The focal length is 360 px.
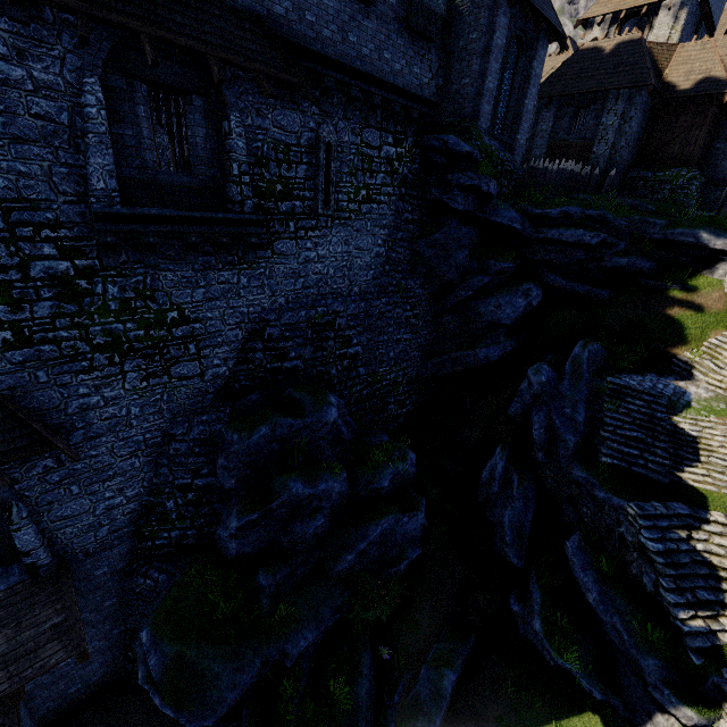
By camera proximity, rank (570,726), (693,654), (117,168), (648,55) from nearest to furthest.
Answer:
(117,168)
(693,654)
(570,726)
(648,55)

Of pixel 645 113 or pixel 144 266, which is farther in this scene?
pixel 645 113

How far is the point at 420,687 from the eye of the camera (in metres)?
11.8

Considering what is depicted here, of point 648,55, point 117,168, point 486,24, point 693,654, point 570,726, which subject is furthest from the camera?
point 648,55

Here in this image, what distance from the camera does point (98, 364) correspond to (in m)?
9.50

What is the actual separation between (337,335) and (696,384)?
15.6 metres

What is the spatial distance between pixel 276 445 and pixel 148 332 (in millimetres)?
4962

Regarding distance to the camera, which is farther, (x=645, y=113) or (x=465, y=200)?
(x=645, y=113)

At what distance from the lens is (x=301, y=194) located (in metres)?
11.8

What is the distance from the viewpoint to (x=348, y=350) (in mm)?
14961

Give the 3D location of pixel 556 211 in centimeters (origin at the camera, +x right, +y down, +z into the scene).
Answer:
(913, -719, 1723)

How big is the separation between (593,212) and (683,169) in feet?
33.0

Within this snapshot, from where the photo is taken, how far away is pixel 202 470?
11852 mm

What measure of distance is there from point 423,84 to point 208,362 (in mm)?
12361

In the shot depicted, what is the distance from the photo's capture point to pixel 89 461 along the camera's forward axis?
33.4ft

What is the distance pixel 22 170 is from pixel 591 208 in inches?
827

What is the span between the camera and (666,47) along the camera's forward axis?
22.0 meters

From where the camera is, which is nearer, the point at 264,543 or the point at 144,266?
the point at 144,266

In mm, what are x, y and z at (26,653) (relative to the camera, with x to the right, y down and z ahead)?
(-7890, 6799, 8516)

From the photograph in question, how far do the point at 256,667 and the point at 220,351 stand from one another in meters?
9.17

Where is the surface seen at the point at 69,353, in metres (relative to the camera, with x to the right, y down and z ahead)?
(-7.27, -0.24, 9.00)

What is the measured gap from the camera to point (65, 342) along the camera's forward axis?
8859 mm

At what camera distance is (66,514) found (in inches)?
404
